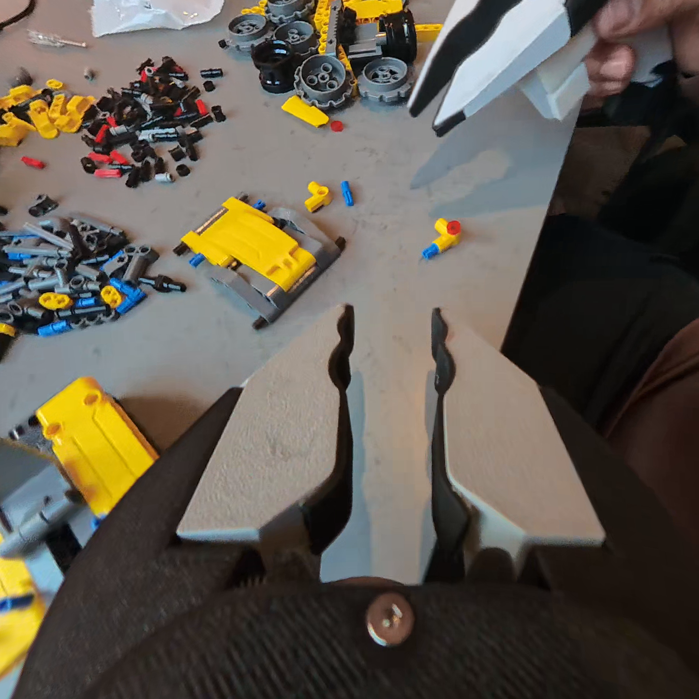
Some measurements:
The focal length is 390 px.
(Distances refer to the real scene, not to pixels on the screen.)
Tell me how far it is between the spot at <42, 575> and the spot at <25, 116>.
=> I'd say 329 millimetres.
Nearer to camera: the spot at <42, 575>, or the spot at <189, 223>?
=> The spot at <42, 575> is nearer.
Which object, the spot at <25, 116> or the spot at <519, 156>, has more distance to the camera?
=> The spot at <25, 116> is further.
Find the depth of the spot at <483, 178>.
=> That's 229 millimetres.
